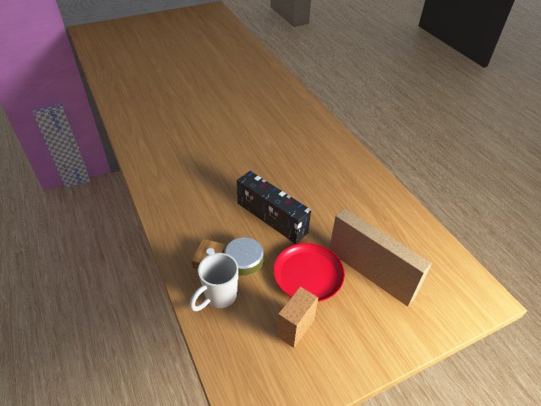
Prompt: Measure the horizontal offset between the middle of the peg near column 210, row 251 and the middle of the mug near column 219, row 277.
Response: 9 cm

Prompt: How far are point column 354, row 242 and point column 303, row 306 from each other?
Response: 19 cm

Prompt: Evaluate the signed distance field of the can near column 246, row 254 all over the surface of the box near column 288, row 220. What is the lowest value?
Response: 7 cm

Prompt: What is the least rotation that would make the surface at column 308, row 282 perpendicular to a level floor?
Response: 90 deg

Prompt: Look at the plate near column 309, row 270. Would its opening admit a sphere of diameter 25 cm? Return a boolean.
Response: false

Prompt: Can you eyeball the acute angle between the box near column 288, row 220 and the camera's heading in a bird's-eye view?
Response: 49 deg

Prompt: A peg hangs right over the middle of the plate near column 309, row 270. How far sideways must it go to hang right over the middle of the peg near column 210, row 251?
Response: 22 cm

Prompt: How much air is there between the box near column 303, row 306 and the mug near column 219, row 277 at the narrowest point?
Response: 11 cm

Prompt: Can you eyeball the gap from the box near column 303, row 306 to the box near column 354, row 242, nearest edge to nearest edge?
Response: 16 cm

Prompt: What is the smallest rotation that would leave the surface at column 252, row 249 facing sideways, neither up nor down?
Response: 90 deg

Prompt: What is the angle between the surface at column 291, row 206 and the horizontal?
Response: 0 deg

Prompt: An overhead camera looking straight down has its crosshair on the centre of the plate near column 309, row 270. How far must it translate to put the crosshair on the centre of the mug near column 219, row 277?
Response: 19 cm

